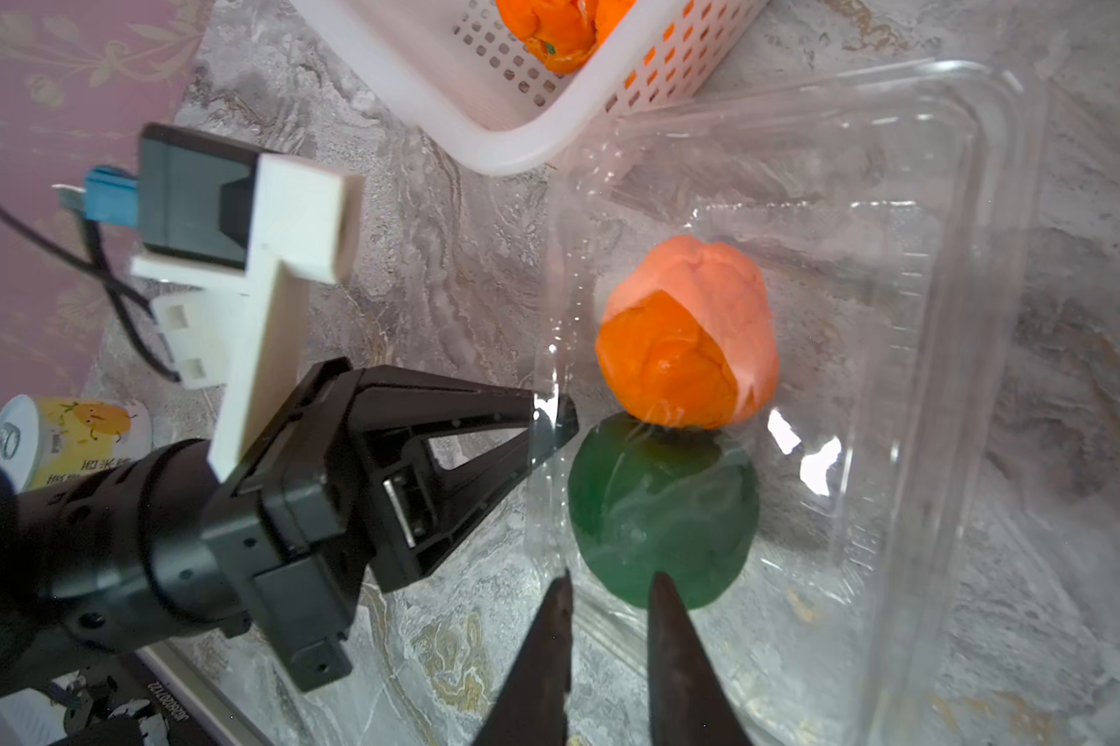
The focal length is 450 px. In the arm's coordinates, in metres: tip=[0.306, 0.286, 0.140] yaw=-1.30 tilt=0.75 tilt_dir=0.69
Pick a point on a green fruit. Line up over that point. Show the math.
Green fruit: pixel (663, 488)
Where the gripper would land: (662, 551)
Gap right in the image ≈ 0.001 m
Gap up in the image ≈ 0.017 m
Image right, in the arm's axes = (cos(yaw), sin(yaw)) = (cos(-1.30), sin(-1.30)) = (0.267, -0.964)
Image up, in the arm's axes = (-sin(yaw), cos(yaw)) = (0.964, 0.267)
Move = gap right × image right + gap up × image up = 0.001 × (0.267, -0.964) + 0.017 × (0.964, 0.267) = (0.017, 0.004) m
Target = tip + move = (0.306, 0.286) + (0.017, 0.004) = (0.323, 0.290) m
Distance to move = √(0.017² + 0.004²) = 0.017 m
Lined up already (within 0.02 m)? 0.017 < 0.02, so yes
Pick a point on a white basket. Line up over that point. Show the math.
White basket: pixel (403, 16)
Where the gripper would land: (662, 551)
Gap right in the image ≈ -0.171 m
Gap up in the image ≈ 0.280 m
Image right, in the arm's axes = (cos(yaw), sin(yaw)) = (cos(-1.30), sin(-1.30)) = (0.267, -0.964)
Image up, in the arm's axes = (-sin(yaw), cos(yaw)) = (0.964, 0.267)
Move = gap right × image right + gap up × image up = -0.171 × (0.267, -0.964) + 0.280 × (0.964, 0.267) = (0.224, 0.240) m
Target = tip + move = (0.306, 0.286) + (0.224, 0.240) = (0.530, 0.526) m
Distance to move = √(0.224² + 0.240²) = 0.328 m
Lined up already (within 0.02 m)? 0.328 ≥ 0.02, so no
